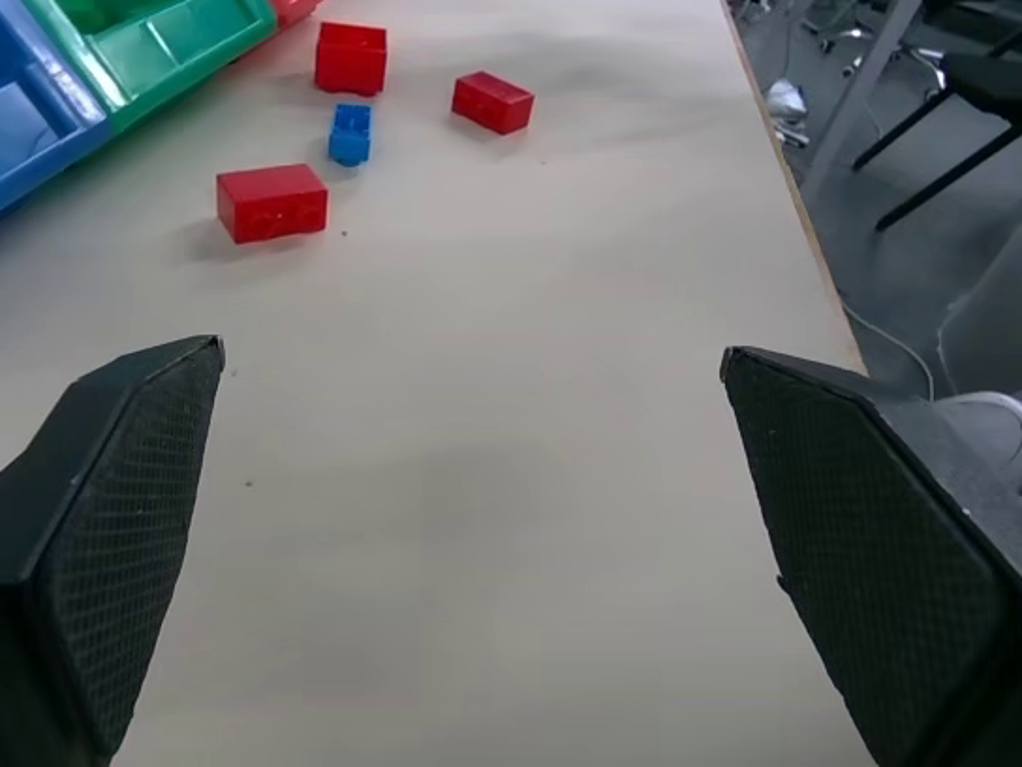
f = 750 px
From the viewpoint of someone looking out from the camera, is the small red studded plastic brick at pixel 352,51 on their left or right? Left.
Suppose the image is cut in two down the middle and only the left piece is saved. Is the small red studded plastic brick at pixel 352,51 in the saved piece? Yes.
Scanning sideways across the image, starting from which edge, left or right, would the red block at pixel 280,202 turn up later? Right.
